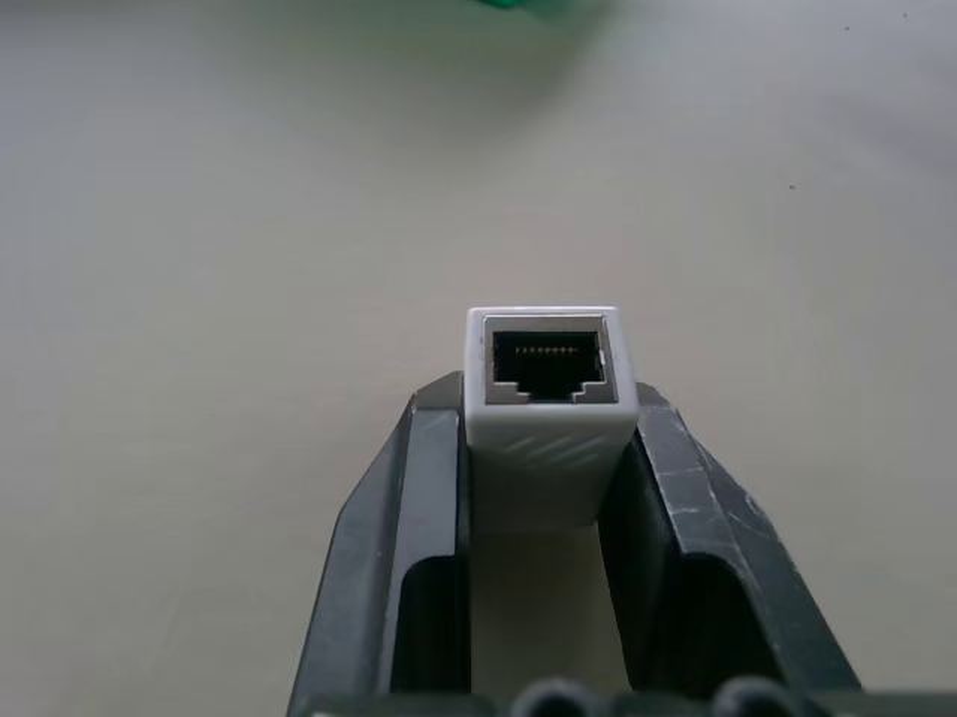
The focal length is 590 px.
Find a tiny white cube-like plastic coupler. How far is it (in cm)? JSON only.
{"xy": [549, 380], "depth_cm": 8.1}
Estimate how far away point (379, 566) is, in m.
0.060
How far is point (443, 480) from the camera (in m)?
0.066
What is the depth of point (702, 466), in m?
0.069
